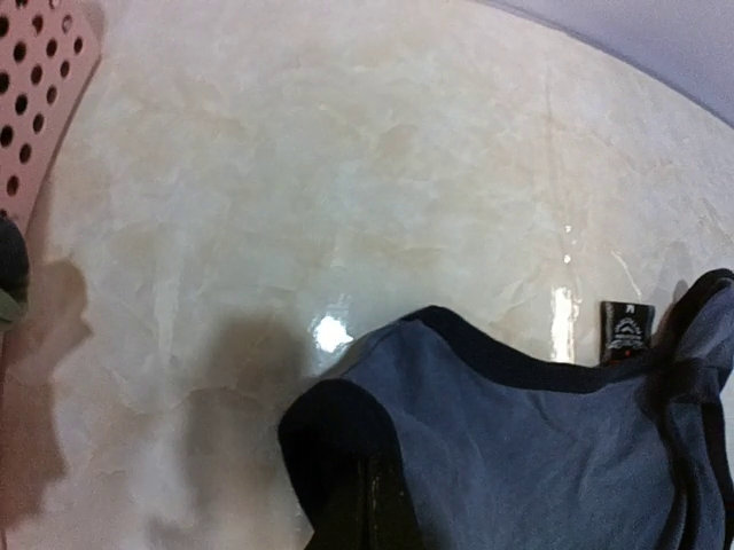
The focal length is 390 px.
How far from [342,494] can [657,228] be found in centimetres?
23.4

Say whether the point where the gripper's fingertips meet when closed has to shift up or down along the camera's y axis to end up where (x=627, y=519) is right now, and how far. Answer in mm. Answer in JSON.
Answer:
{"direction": "down", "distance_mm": 81}

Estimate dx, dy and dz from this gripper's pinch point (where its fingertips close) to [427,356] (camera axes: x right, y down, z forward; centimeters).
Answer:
(2.4, -1.9, 5.5)

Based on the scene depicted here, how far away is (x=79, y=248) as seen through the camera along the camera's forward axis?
5.36 inches

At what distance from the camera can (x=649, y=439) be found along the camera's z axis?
0.159 m

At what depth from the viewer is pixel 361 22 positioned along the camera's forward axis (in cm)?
18.5

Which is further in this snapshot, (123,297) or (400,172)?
(400,172)

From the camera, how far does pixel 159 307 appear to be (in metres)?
0.138

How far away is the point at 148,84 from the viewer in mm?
157

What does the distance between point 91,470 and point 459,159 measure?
0.213m

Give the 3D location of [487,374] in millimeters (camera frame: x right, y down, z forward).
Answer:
(51, 43, 151)

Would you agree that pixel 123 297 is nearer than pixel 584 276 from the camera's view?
Yes

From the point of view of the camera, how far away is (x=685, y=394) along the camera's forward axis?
153mm

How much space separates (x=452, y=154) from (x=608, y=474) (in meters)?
0.179

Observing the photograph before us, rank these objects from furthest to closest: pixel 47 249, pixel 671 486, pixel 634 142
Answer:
pixel 634 142 > pixel 671 486 > pixel 47 249

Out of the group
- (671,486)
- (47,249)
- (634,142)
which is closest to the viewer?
(47,249)

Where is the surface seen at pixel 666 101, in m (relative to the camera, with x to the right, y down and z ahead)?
(0.242, -0.134, 0.227)

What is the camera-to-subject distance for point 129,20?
0.163 m

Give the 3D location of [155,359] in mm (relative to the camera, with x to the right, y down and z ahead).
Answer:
(-81, 35, 134)

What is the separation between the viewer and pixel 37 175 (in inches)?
5.04

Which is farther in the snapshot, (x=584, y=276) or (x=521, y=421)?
(x=584, y=276)

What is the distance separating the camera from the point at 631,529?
5.68 inches

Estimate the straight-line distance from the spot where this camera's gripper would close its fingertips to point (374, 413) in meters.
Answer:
0.016

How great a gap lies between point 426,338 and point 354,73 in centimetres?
12.9

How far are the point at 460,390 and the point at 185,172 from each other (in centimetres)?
14.6

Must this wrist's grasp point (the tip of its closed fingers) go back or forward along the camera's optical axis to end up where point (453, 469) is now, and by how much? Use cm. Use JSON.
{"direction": "forward", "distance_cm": 4.3}

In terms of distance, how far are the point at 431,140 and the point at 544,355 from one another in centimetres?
11.2
